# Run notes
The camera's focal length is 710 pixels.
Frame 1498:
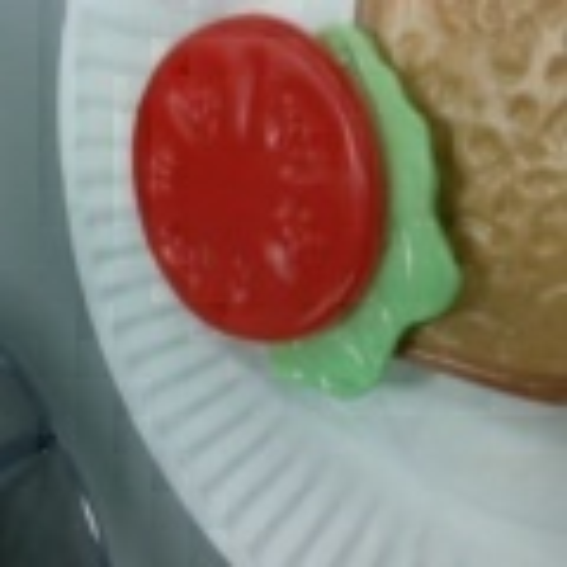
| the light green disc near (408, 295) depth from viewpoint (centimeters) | 13.1 |
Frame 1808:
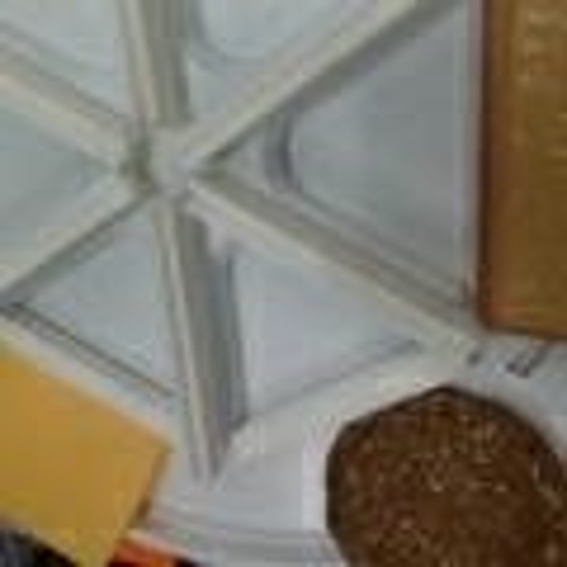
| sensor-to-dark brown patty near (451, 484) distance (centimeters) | 19.6 |
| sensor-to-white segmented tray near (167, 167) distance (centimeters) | 17.2 |
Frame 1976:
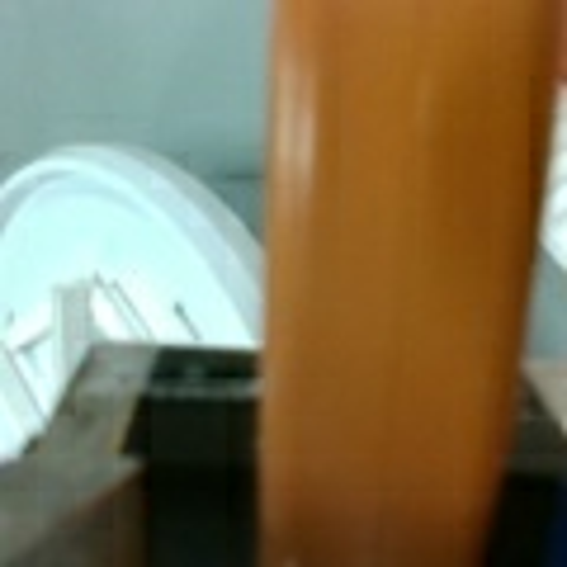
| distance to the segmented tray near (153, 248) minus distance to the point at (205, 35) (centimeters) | -7.3 |
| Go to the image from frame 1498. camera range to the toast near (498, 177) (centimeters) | 12.3 |
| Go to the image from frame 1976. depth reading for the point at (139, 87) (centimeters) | 34.3 |
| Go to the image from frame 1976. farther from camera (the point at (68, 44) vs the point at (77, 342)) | point at (68, 44) |
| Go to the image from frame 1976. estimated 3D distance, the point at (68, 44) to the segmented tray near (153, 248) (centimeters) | 18.3 |
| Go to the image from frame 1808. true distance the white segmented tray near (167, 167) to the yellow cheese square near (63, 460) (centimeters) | 11.5 |
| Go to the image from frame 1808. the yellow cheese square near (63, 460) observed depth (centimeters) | 23.6 |
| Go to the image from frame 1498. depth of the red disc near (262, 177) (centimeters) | 14.1 |
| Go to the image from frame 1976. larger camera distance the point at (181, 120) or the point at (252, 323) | point at (181, 120) |
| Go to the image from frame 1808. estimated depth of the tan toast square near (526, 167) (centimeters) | 15.0 |
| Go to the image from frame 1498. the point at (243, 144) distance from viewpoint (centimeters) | 14.3 |
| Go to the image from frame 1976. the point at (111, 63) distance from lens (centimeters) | 35.1 |
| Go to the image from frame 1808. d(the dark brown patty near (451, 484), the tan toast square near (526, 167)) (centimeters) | 9.0 |
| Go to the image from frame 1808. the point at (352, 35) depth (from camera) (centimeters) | 14.5 |
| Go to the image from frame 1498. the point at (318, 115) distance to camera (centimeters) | 13.0 |
